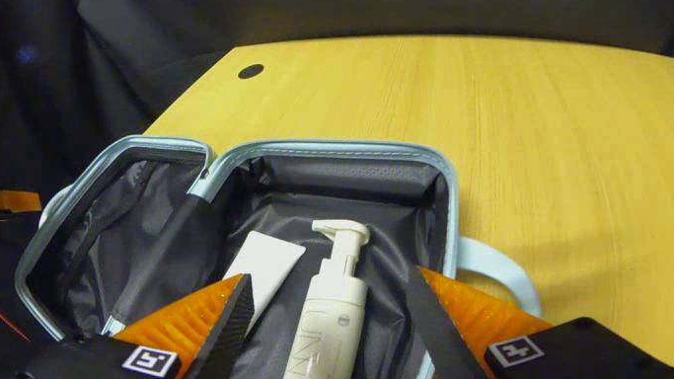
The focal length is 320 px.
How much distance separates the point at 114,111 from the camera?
621 millimetres

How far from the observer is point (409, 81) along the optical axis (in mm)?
455

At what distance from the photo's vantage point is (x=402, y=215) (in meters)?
0.29

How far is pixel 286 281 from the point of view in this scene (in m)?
0.27

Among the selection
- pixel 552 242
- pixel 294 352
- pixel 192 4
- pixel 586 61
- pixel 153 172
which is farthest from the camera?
pixel 192 4

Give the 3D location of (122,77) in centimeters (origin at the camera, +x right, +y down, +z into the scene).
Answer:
(-55.1, -30.3, 62.7)

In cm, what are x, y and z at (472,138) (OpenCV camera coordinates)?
(16.7, -6.6, 36.0)

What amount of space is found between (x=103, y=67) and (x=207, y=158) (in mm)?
599

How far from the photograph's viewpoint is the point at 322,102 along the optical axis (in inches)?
17.93

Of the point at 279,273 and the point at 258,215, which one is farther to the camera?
the point at 258,215

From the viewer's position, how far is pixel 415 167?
0.26 m

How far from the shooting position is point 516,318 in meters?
0.09

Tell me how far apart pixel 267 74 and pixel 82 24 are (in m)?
0.58

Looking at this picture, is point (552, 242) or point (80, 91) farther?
point (80, 91)

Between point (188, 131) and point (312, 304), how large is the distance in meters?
0.38

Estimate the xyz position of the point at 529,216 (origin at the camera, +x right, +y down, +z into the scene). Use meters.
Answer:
(0.195, 0.039, 0.281)

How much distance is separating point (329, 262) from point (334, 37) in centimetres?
52.3

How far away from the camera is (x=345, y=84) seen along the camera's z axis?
0.48 meters

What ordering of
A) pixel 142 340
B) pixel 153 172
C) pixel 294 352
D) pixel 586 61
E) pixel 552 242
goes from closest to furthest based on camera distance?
pixel 142 340
pixel 294 352
pixel 552 242
pixel 153 172
pixel 586 61

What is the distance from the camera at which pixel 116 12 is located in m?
0.53

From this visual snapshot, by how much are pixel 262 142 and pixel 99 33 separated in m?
0.71

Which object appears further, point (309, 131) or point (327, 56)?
point (327, 56)

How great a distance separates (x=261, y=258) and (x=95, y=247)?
0.23 metres
